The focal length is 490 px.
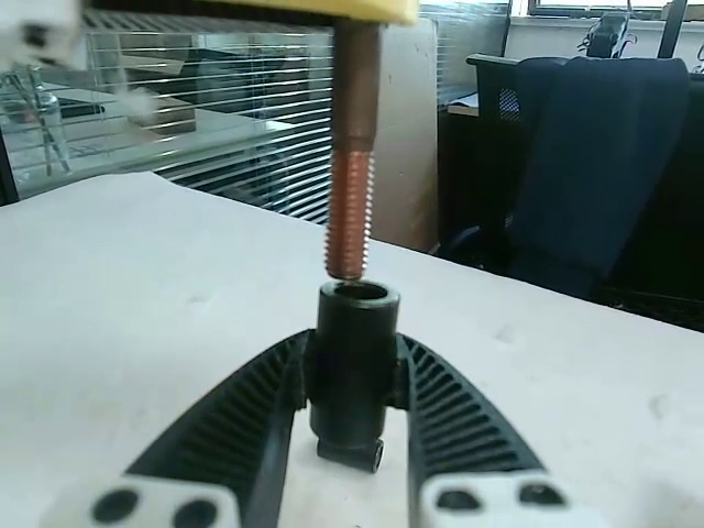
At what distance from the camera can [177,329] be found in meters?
0.393

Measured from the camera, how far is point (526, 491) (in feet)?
0.260

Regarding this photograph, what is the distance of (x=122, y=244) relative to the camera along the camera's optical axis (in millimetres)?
535

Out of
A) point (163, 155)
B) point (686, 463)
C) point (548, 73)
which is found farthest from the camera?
point (163, 155)

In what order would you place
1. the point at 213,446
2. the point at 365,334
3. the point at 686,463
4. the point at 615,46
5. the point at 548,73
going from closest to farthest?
1. the point at 213,446
2. the point at 365,334
3. the point at 686,463
4. the point at 548,73
5. the point at 615,46

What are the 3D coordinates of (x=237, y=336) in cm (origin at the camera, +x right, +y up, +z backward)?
(-9.8, -5.6, -38.7)

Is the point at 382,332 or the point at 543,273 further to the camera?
the point at 543,273

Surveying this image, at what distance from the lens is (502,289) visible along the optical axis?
478mm

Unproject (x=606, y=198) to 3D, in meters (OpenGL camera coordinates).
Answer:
(0.247, 0.067, -0.505)

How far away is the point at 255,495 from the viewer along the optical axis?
0.262 ft

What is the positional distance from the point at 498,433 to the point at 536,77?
1.754 feet

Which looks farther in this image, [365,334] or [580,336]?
[580,336]

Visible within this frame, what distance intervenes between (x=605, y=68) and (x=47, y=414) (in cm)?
55.4

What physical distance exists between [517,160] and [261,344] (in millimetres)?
422

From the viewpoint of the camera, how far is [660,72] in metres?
0.474

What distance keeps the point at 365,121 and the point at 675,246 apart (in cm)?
61.9

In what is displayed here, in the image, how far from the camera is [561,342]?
39.6 cm

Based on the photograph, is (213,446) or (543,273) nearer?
(213,446)

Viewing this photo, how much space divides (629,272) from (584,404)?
396 millimetres

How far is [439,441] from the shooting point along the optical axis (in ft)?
0.304

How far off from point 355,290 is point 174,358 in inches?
10.66

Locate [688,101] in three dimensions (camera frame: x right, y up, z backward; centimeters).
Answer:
(30.6, 15.3, -46.7)

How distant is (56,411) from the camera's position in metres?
0.303
